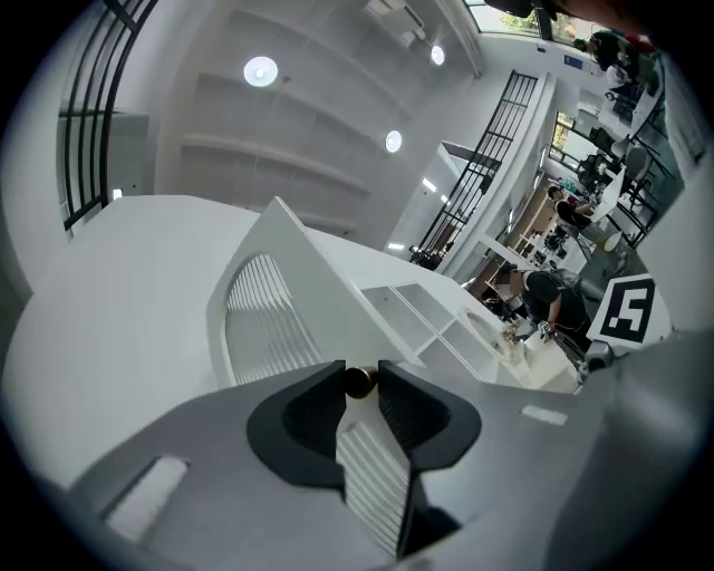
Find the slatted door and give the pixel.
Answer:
[268,311]

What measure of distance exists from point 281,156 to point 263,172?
1.702 ft

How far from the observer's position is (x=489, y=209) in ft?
9.66

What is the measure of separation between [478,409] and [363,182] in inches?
209.93

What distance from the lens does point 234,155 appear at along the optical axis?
95.75 inches

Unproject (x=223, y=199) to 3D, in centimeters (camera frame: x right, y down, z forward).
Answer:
(-291.6, -183.6, 283.2)

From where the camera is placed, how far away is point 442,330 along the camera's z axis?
26.21 inches

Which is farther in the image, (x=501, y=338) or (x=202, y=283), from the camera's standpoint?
(x=501, y=338)

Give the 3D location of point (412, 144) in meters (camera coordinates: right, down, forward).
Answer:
(1.446, -3.776, 3.664)

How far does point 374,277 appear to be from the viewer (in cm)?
131.8

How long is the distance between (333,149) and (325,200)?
1324 millimetres

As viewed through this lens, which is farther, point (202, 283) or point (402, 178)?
point (402, 178)

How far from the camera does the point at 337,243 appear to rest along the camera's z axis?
1.57 metres

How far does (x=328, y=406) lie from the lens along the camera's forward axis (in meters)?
0.08

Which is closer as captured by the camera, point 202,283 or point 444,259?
point 202,283

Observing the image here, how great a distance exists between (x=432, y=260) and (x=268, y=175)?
4.62m

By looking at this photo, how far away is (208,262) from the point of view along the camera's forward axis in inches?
26.45

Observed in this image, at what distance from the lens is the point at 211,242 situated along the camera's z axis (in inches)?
31.09
